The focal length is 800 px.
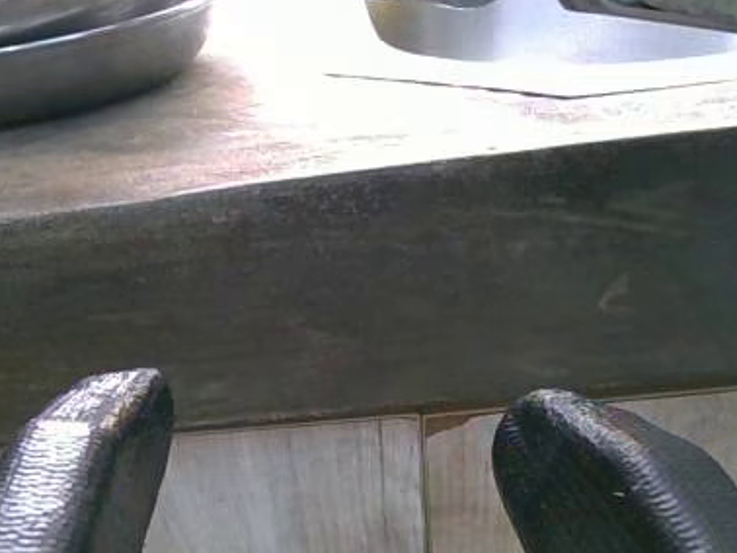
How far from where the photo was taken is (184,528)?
296mm

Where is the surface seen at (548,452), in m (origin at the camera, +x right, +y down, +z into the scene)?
(0.020, 0.021, 0.093)

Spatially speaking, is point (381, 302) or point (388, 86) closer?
point (381, 302)

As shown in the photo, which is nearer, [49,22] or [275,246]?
[275,246]

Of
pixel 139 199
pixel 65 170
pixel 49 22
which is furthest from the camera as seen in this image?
pixel 49 22

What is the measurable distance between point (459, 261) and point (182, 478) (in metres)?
0.13

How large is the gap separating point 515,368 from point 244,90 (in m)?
0.14

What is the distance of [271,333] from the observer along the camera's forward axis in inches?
9.01

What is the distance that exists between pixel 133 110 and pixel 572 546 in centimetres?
24.3

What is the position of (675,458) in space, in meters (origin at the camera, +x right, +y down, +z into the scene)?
(0.029, 0.018, 0.079)

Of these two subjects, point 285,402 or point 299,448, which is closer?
point 285,402

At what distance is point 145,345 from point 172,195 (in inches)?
1.94

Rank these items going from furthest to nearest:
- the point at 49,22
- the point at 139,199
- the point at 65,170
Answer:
the point at 49,22 > the point at 65,170 > the point at 139,199

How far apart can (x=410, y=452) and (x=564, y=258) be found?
0.10m

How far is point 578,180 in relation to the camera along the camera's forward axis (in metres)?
0.21

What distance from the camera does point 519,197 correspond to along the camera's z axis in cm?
21.3

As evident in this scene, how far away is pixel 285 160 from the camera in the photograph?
0.22 meters

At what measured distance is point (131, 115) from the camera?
27.9 cm

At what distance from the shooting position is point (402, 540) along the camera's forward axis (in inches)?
12.04

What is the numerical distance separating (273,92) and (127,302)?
4.07 inches

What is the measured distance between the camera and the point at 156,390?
94mm

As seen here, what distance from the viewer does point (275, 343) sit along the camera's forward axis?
0.757 ft

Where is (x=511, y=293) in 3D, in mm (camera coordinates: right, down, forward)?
(39, 5, 230)
